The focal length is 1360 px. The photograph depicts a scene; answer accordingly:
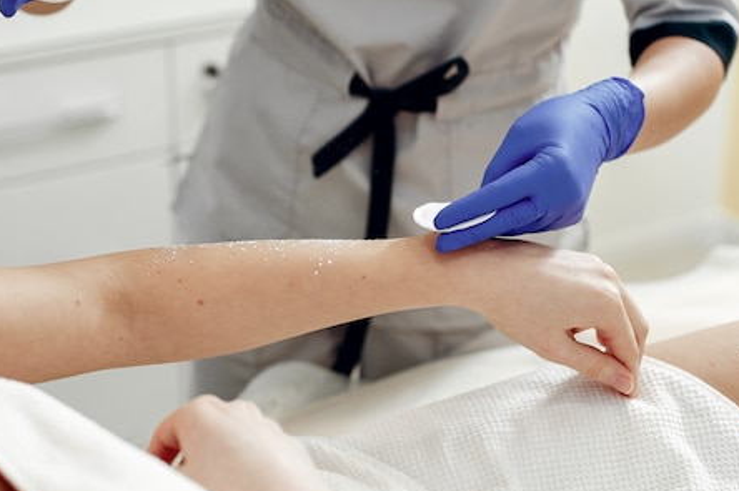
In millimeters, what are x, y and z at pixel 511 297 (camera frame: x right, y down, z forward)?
(130, 47, 1251)

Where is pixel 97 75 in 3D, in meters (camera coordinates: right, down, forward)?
(-0.45, -0.28, 2.26)

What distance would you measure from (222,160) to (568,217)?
0.52 meters

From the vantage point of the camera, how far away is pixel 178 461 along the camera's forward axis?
1.12 meters

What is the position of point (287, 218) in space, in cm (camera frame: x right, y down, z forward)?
(-10, -3, 162)

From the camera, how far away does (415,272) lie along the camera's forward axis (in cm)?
127

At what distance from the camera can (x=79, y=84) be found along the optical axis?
2.24 m

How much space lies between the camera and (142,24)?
227 centimetres

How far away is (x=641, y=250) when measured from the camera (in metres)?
3.28

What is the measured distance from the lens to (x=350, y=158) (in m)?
1.56

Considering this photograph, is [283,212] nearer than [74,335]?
No

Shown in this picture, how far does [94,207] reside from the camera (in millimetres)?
2341

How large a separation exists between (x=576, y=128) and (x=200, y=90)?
122cm

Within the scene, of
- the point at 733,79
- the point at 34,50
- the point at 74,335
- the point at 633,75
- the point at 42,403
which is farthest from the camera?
the point at 733,79

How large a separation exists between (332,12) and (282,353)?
43 cm

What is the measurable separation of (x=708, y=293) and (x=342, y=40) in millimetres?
599

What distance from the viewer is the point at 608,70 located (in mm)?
2991

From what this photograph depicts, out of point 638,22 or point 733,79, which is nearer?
point 638,22

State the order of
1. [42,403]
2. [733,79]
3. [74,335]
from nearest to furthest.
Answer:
[42,403] < [74,335] < [733,79]

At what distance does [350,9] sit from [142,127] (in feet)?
3.09

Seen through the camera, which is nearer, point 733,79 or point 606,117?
point 606,117

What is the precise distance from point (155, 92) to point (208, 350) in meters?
1.14

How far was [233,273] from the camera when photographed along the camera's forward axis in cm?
126
